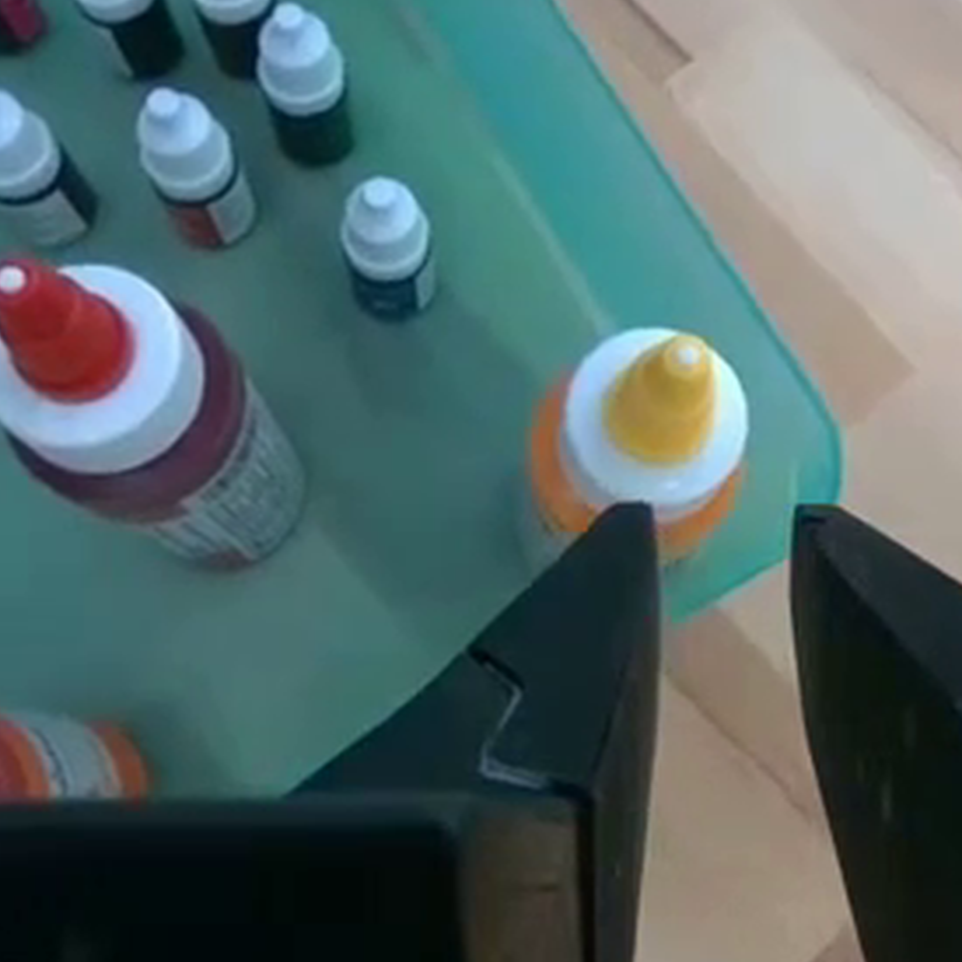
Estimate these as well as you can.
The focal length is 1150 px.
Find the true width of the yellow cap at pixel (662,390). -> 0.015 m
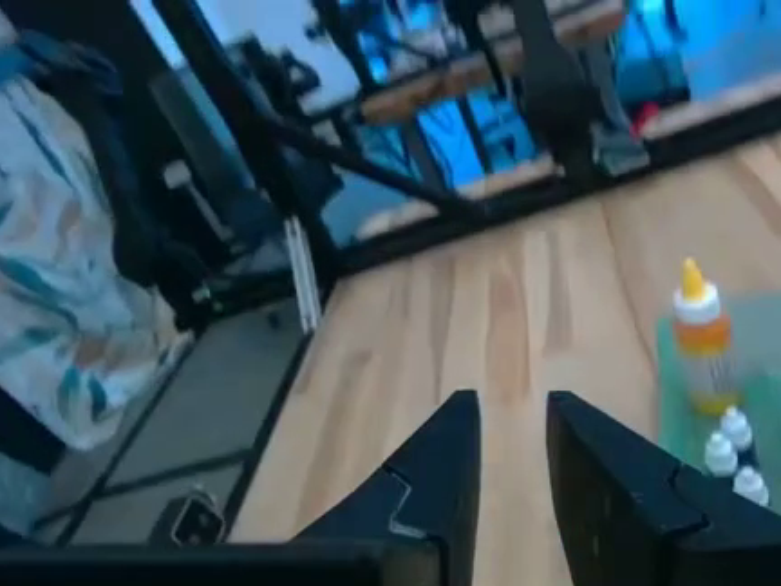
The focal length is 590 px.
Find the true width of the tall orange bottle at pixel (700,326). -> 0.033 m
